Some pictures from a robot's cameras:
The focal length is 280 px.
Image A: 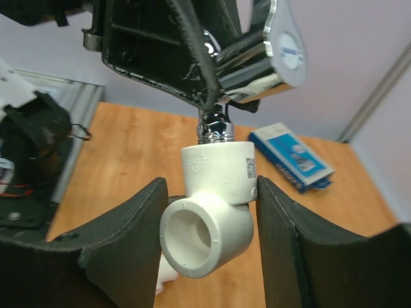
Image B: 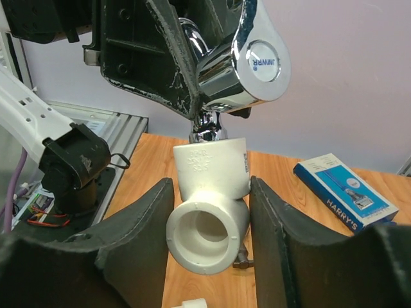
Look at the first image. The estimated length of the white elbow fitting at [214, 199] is 5.8 cm.
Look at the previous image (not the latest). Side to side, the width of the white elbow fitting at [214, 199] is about 3.8 cm.
